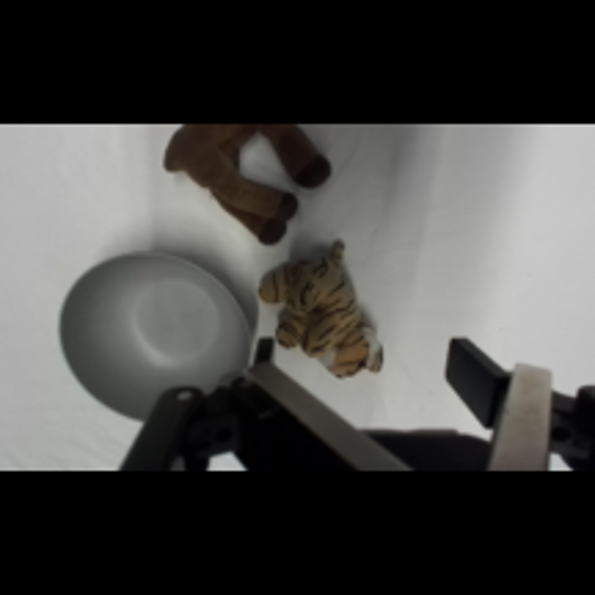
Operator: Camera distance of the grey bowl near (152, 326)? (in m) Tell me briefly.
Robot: Close to 0.367 m.
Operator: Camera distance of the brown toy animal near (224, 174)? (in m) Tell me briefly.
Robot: Close to 0.285 m.
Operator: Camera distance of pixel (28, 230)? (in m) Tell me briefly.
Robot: Close to 0.338 m.
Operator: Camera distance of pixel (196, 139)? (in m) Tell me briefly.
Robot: Close to 0.277 m.
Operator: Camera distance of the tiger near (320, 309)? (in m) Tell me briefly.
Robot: Close to 0.318 m.
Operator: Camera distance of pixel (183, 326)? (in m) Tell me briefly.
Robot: Close to 0.368 m.
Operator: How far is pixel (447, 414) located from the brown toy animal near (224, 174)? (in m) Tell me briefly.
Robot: Around 0.370 m, point to point.
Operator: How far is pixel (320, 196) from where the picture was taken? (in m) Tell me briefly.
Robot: That's 0.330 m.
